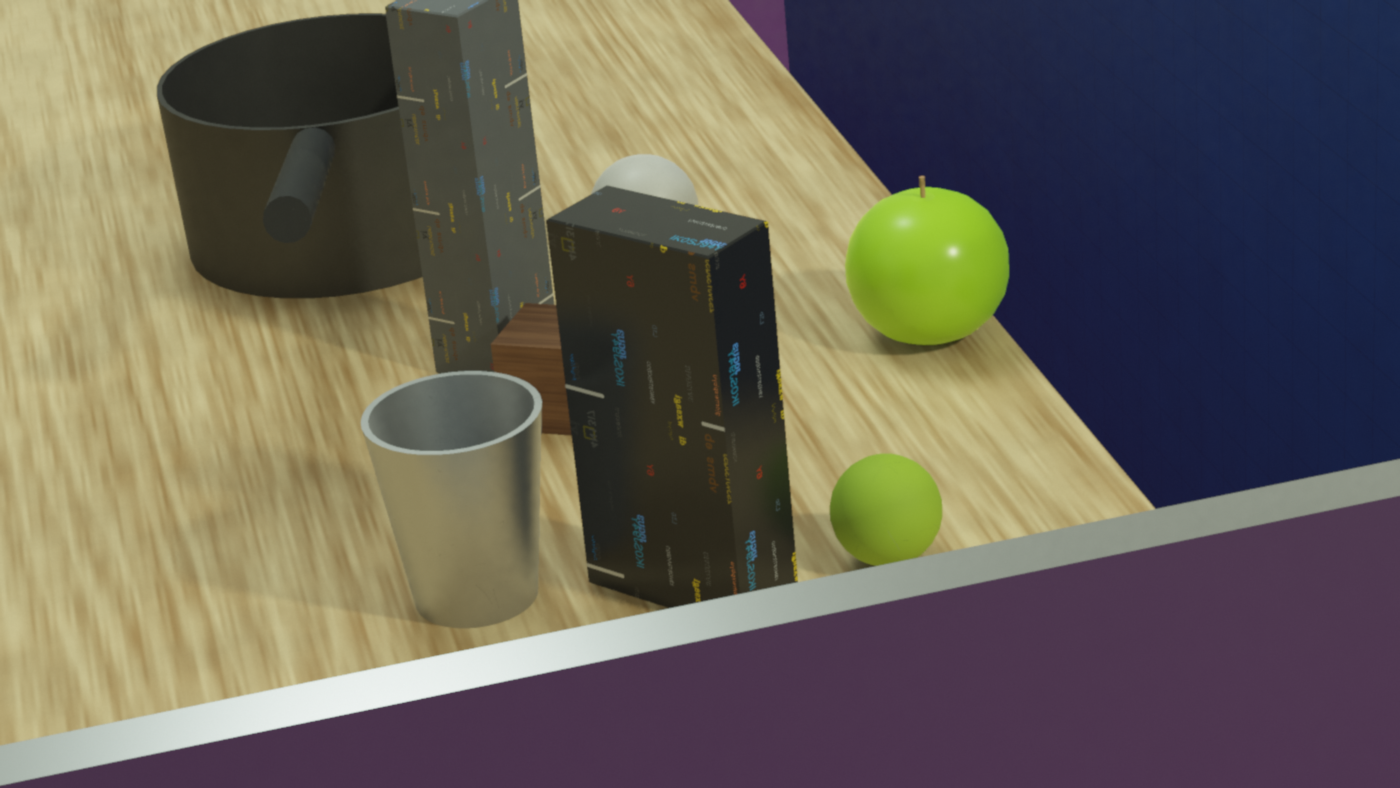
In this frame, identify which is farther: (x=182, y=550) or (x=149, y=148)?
(x=149, y=148)

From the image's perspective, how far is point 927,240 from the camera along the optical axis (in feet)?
4.649

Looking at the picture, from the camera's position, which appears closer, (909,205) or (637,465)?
(637,465)

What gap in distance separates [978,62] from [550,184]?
90.6 cm

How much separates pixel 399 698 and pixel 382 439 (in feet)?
1.445

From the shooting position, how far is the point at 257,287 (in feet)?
5.172

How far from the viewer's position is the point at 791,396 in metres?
1.423

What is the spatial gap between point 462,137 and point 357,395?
145 millimetres

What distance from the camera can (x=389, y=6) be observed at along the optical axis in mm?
1393

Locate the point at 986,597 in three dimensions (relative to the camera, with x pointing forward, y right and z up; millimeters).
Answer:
(856, 81, -57)

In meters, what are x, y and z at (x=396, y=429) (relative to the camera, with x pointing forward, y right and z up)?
(1.267, -0.127, -0.015)

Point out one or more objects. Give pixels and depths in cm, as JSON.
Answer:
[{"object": "cup", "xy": [463, 493], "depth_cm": 122.1}]

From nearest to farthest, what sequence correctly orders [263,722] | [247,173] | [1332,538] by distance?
[263,722] → [1332,538] → [247,173]

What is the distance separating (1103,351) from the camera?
2.338 metres

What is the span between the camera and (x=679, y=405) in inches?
47.42

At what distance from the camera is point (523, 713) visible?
2.737 feet

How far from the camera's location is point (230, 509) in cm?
137.1

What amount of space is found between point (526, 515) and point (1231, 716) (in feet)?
1.378
